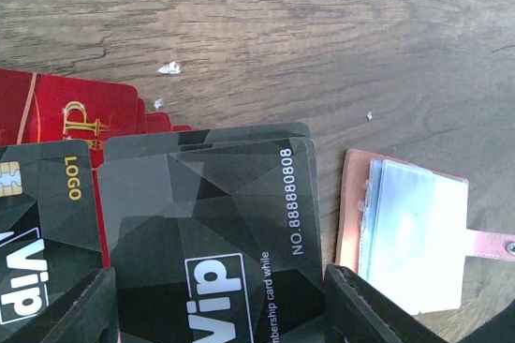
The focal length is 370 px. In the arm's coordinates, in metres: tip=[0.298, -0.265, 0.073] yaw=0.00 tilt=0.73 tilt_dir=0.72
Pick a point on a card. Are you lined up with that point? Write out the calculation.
Card: at (213, 244)
Spot straight below the gripper: (221, 289)
Error right in the picture ≈ -0.003 m
Error up in the picture ≈ 0.013 m
Picture right, in the arm's axes = (cos(yaw), sin(yaw)) = (cos(0.00), sin(0.00)) = (1.000, 0.000)
Picture up, in the arm's axes = (-sin(yaw), cos(yaw)) = (0.000, 1.000)
Move = error right · picture right + error up · picture up = -0.003 · (1.000, 0.000) + 0.013 · (0.000, 1.000) = (-0.003, 0.013) m
New position = tip + move = (0.298, -0.265) + (-0.003, 0.013) = (0.295, -0.252) m
Distance to move = √((-0.003)² + 0.013²) = 0.013 m
Lined up (within 0.02 m)? 0.013 < 0.02, so yes
